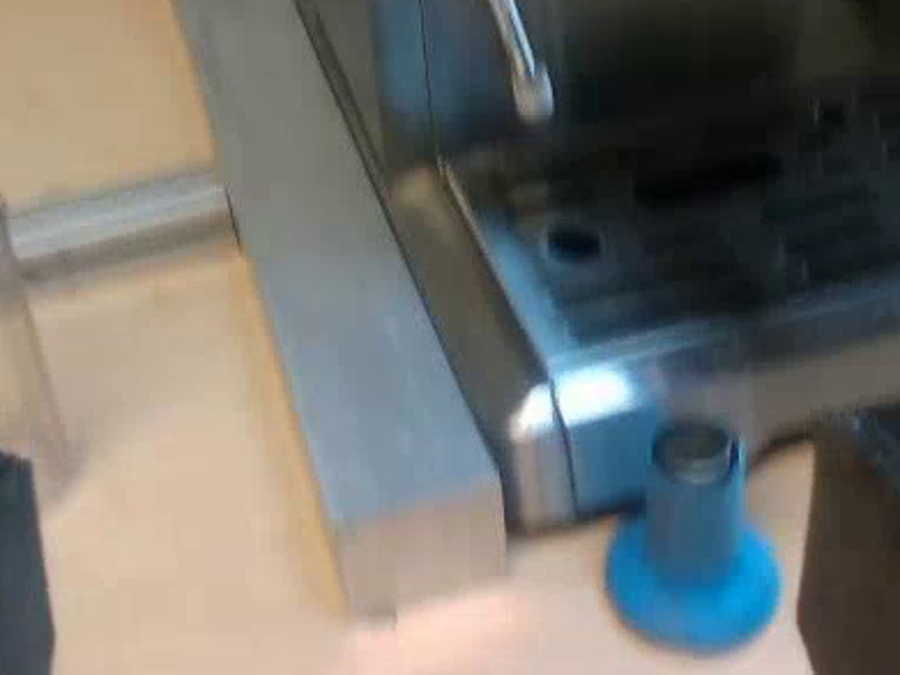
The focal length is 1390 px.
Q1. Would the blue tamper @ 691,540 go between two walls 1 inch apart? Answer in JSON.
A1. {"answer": false}

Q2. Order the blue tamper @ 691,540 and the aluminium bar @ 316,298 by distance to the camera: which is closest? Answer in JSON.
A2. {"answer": "blue tamper"}

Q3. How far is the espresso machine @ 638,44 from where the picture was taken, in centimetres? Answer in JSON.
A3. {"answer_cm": 48.9}

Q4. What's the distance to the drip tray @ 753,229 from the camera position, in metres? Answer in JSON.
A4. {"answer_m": 0.455}

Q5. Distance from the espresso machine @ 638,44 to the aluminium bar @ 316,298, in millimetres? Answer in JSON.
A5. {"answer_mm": 145}

